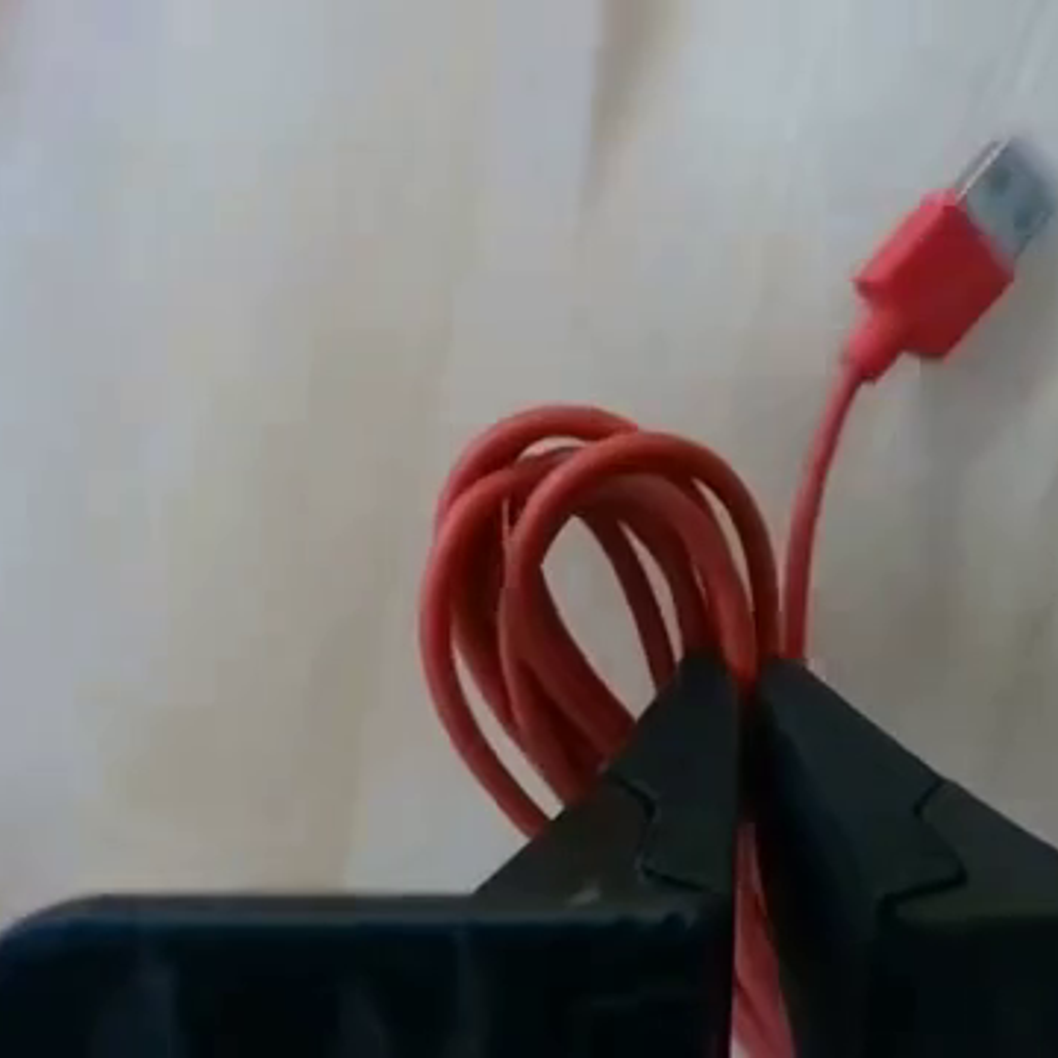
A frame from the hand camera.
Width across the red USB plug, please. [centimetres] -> ~1.6 cm.
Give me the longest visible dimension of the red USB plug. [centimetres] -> ~3.6 cm.
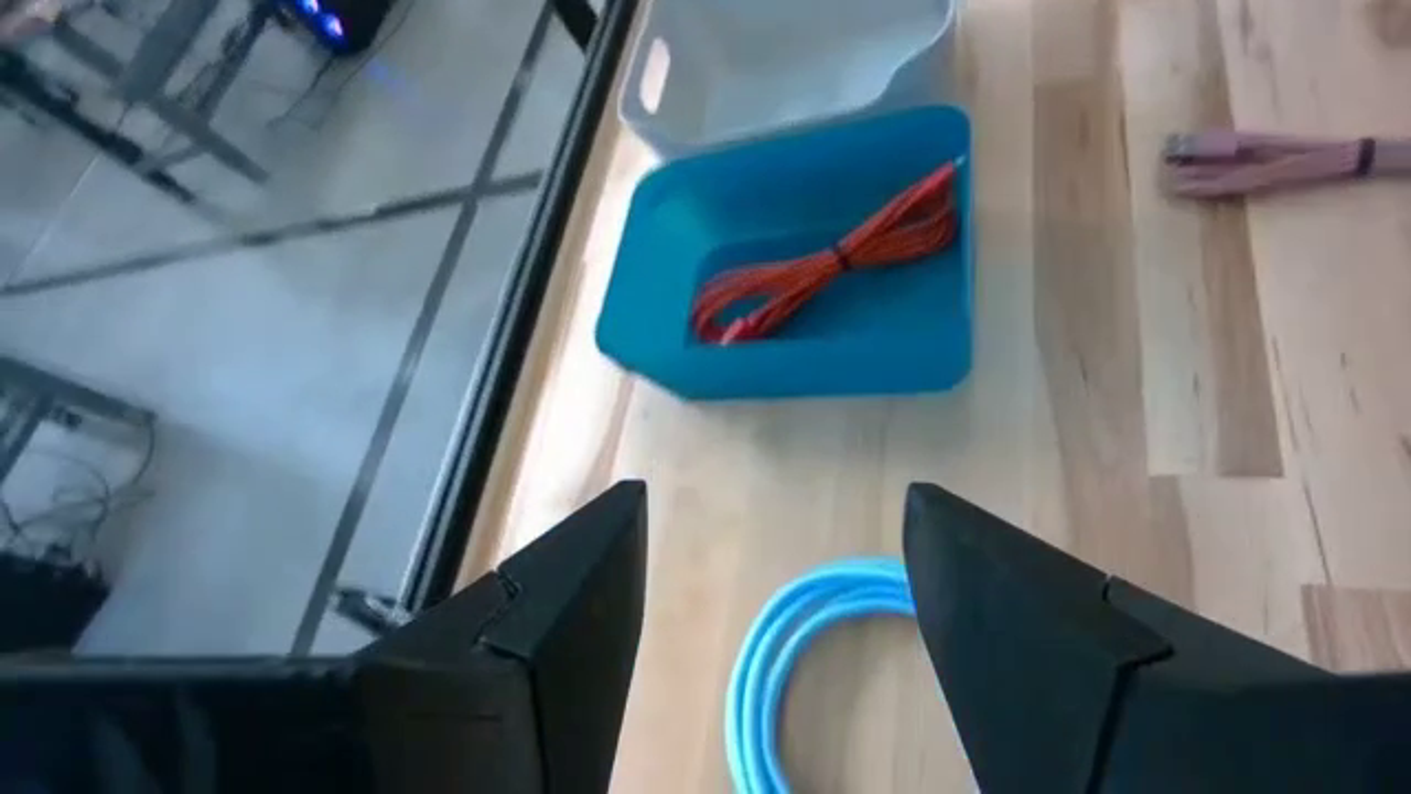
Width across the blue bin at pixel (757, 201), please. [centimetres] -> ~19.6 cm.
